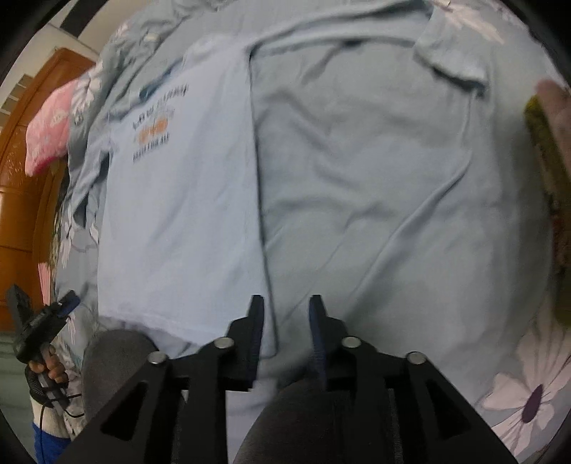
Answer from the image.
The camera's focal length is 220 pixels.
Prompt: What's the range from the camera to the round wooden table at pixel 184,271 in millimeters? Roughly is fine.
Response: Can't see any round wooden table

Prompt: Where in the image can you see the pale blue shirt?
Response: 186,200

